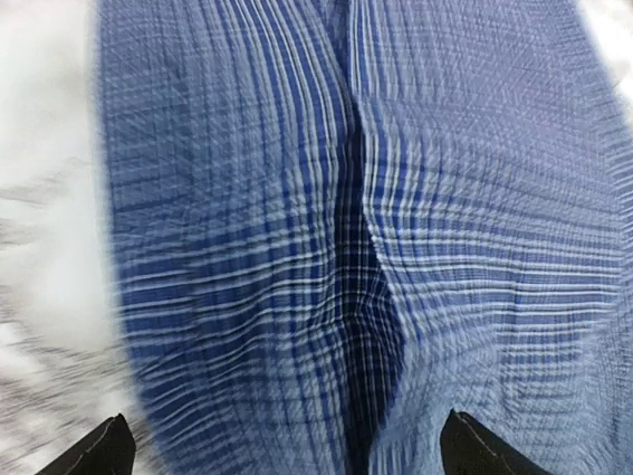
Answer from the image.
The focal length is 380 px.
**How much distance separates the camera from the cloth located at (372,169), in centimetres? Round it. Digits only.**
15

**left or right of the gripper, the cloth located at (372,169)?**
right

**What vertical offset, in the gripper frame, lies between the cloth located at (372,169) and the gripper's approach axis, in centimetres? Round it. Digits only. Count down as positive.**
-5

